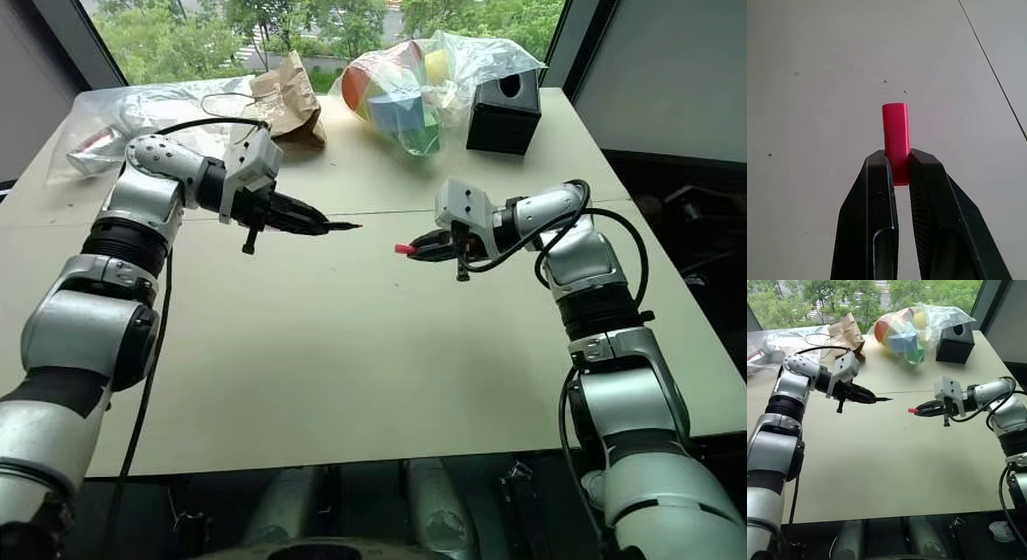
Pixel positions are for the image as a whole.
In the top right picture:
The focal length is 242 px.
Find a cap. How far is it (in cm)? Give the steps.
Position in the image: (895, 132)
Endpoints: (894, 103), (900, 185)
Size in the image = √((900 - 894)² + (185 - 103)²) = 82 px
Physical size ≈ 3.3 cm
Distance = focal length · physical size / size in the image = 242 · 3.3 / 82 = 9.7 cm
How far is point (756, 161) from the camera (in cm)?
16.9
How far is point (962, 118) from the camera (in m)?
0.22
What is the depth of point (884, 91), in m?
0.22
